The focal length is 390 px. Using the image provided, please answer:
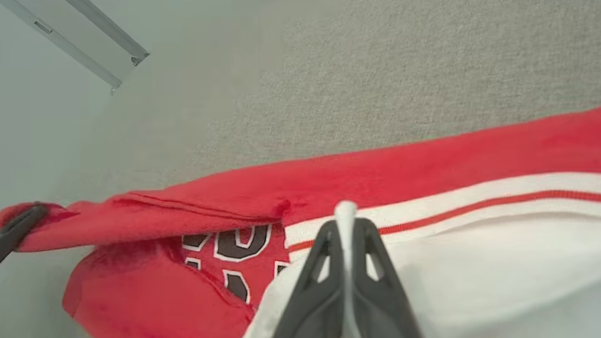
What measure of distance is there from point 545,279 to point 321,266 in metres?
0.078

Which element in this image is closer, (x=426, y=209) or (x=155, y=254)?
(x=426, y=209)

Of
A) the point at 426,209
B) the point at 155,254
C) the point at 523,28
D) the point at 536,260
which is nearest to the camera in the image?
the point at 536,260

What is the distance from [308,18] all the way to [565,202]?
29.5 cm

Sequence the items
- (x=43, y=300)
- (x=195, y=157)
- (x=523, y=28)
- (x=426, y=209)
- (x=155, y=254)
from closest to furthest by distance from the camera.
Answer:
1. (x=426, y=209)
2. (x=523, y=28)
3. (x=155, y=254)
4. (x=195, y=157)
5. (x=43, y=300)

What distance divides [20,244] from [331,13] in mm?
308

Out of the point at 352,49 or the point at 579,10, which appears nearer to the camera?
the point at 579,10

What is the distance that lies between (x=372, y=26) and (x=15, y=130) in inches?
33.72

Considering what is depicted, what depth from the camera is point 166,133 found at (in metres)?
0.423

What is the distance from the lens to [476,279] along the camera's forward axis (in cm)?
12.7

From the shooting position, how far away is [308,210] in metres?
0.195

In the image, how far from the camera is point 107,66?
3.358 ft

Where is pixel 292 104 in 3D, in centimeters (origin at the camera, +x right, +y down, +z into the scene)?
(-0.5, -4.8, 29.2)

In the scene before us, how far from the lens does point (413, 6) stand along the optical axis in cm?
26.7

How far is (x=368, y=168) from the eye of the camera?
18.5cm

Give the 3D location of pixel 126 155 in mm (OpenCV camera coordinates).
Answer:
(-201, -15, 467)

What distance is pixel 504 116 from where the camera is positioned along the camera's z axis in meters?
0.174

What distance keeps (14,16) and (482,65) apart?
990mm

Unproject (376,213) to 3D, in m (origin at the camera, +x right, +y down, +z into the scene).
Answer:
(0.033, 0.019, 0.166)

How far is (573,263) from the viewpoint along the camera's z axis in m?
0.110

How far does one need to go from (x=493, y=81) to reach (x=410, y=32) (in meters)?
0.082

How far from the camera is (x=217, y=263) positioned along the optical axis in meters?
0.239

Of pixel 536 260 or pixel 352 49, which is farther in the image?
pixel 352 49
